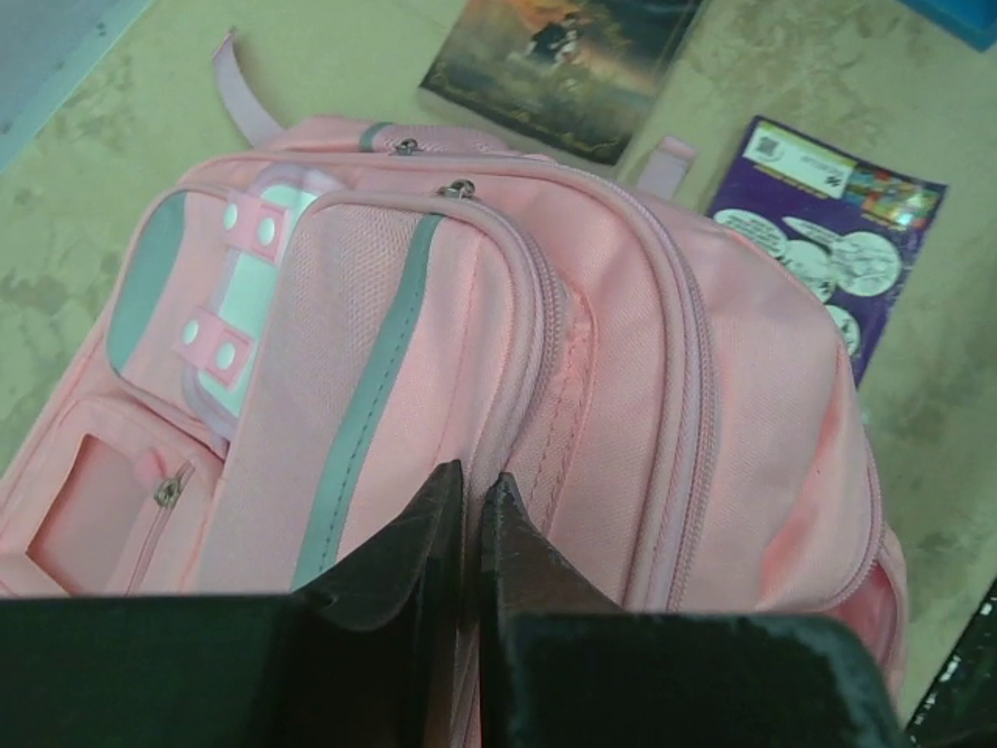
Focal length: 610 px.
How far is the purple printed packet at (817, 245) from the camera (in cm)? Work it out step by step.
Physical span: about 13.3 cm
Edges: (714, 198), (902, 284)
Apparent span = sqrt((902 - 714)^2 + (284 - 198)^2) = 207 px
Distance from the camera = focal length * physical span / apparent span = 610 * 13.3 / 207 = 39.2 cm
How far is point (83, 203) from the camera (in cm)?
41.4
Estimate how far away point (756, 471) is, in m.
0.159
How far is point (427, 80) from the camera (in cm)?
40.5
